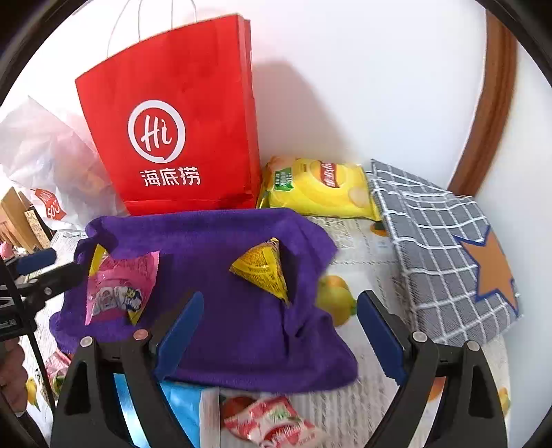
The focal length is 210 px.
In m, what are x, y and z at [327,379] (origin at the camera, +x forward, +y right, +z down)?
(0.160, 0.044, 0.135)

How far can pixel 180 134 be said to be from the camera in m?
0.20

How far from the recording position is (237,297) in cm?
22.7

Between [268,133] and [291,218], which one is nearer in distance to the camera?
[291,218]

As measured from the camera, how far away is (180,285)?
0.23 m

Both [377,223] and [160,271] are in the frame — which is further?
[377,223]

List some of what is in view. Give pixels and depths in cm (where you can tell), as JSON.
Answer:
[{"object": "red paper bag", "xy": [172, 137], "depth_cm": 19.8}, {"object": "towel", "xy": [224, 234], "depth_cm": 28.2}, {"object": "red-white packet", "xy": [269, 424]}, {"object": "yellow chips bag", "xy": [317, 190], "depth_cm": 29.7}, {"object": "grey checked cushion", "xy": [441, 248], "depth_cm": 25.2}, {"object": "yellow packet", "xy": [263, 272], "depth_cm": 19.7}]

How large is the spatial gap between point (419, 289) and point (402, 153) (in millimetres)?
283

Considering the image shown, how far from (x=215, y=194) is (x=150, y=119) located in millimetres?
128

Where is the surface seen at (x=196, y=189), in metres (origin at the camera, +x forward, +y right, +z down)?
(0.254, -0.109, -0.058)

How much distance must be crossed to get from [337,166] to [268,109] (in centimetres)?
14.6

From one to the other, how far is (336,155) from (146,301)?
1.217 ft

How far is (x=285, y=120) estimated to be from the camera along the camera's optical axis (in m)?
0.31

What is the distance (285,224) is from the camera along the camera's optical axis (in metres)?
0.27

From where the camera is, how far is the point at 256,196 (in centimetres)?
28.8

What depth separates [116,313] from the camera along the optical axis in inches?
6.73

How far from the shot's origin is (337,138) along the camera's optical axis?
33.4 cm

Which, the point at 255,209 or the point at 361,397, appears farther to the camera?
the point at 255,209
